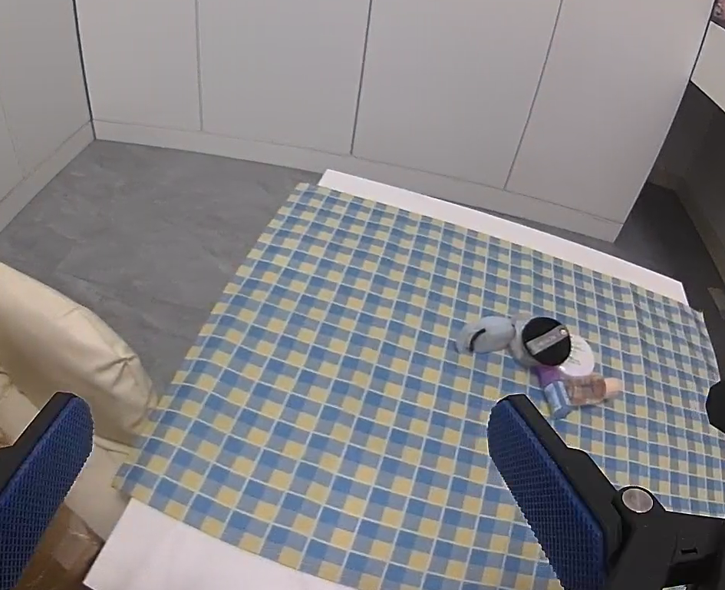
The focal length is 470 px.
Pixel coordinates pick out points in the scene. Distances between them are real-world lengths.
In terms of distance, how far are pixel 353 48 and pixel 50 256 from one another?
952mm

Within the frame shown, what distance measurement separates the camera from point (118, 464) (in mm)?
350

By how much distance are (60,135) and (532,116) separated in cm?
140.4

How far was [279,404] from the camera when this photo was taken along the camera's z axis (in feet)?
1.212

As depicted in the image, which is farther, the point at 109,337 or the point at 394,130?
the point at 394,130

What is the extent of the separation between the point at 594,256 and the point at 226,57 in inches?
42.17

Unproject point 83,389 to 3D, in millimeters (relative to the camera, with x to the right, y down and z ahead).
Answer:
(-213, 78, 314)

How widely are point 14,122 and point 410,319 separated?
3.956ft

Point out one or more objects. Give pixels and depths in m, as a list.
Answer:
- compact [548, 339]: 0.421 m

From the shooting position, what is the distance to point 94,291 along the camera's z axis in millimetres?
961

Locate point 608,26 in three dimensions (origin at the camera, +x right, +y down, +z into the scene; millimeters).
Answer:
(657, -650, 937)

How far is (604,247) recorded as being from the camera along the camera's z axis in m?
1.387

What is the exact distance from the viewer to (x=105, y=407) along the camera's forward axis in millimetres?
324

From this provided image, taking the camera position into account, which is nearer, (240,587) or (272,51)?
(240,587)

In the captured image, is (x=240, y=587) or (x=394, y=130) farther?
(x=394, y=130)

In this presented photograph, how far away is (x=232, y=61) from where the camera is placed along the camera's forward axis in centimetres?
115.3

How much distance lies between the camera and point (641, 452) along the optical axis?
0.384 meters

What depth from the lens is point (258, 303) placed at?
17.14 inches
